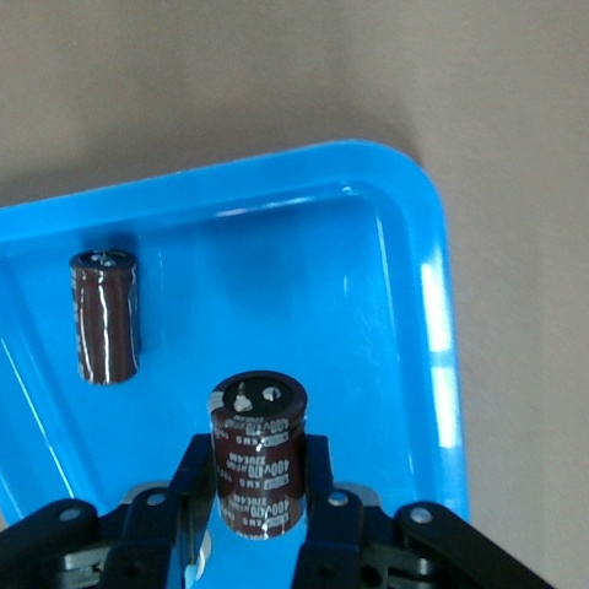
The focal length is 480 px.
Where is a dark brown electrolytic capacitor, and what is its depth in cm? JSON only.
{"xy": [104, 318], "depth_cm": 21.9}
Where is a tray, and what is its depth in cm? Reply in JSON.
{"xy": [433, 320], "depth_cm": 19.4}
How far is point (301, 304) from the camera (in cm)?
23.0
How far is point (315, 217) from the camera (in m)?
0.213
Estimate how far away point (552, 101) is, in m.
0.185
